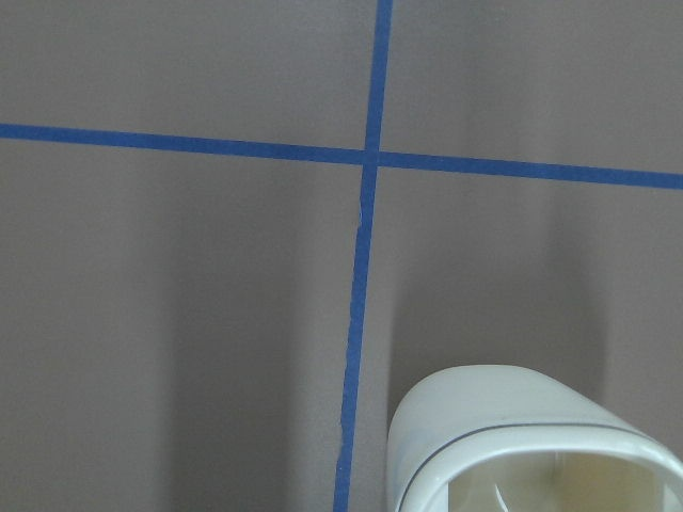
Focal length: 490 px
How far off is the point at 441,130 from whoever took this picture? Measure in cm. -> 32.9
How far off is the point at 663,43 from whoever took this picture? Measure in cm. -> 32.2
How far off is the point at 16,185 from whoever took this picture? Measure in cm. -> 34.1
How far off is the point at 454,144 from whoever took this picture? Measure in cm. -> 32.9
How far off is the point at 419,242 from whoever took this picture? Measure in cm. -> 33.2
How far off is the point at 645,367 from whoever took this picture? Measure in cm. -> 33.0
The point at 111,62 to the point at 441,130, how far? Measure in cm. -> 22.9
I need to know if the point at 111,62 is closer than 72cm to the camera. -> Yes
